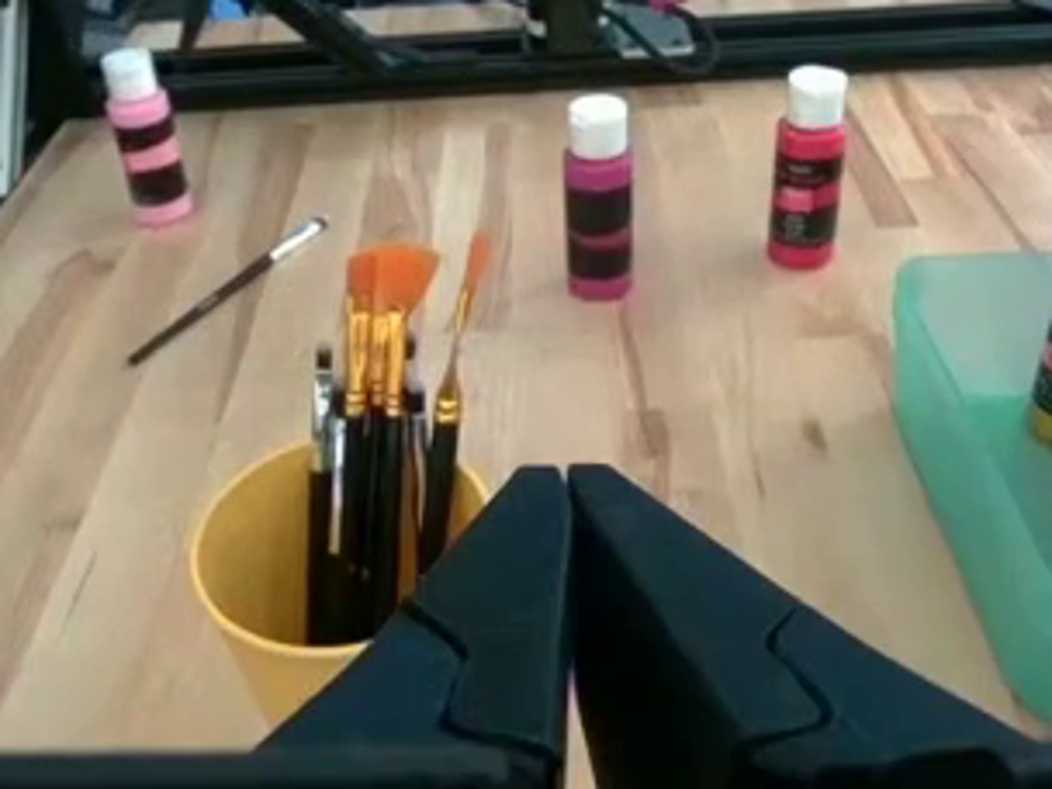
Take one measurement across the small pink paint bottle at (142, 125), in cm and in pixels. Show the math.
Real span ≈ 10.2 cm
Edge pixels: (121, 51), (171, 224)
Span in the image = √((171 - 121)² + (224 - 51)²) = 180 px
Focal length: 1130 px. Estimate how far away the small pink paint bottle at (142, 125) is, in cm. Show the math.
Distance from the camera = focal length · real span / span in the image = 1130 · 10.2 / 180 = 64.0 cm
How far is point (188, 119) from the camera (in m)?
0.777
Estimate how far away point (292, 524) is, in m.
0.332
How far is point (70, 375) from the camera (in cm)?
54.2
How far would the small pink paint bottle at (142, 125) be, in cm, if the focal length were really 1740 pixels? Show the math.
Distance from the camera = focal length · real span / span in the image = 1740 · 10.2 / 180 = 98.6 cm
